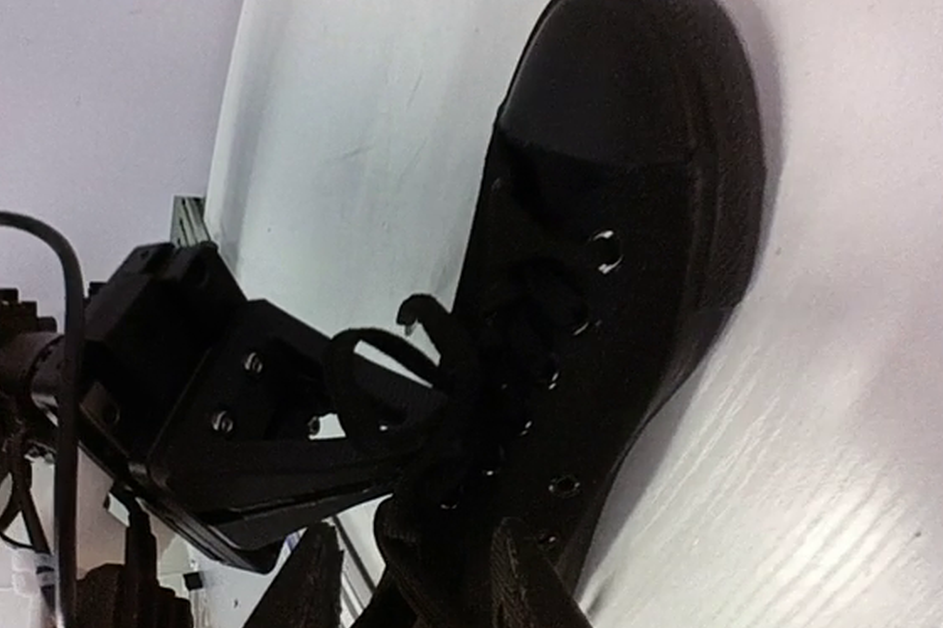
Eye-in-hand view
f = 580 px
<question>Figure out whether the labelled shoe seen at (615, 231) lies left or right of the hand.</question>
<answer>It's right for the labelled shoe seen at (615, 231).</answer>
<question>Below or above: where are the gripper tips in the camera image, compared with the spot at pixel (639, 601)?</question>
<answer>In the camera image, the gripper tips are above the spot at pixel (639, 601).</answer>
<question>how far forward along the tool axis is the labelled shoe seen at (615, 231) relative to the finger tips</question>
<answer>Still 2.0 in.</answer>
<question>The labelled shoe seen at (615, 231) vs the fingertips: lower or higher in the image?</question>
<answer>The labelled shoe seen at (615, 231) is higher in the image.</answer>
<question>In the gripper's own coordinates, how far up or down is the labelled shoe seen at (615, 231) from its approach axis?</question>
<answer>Move the gripper 1.4 in up.</answer>
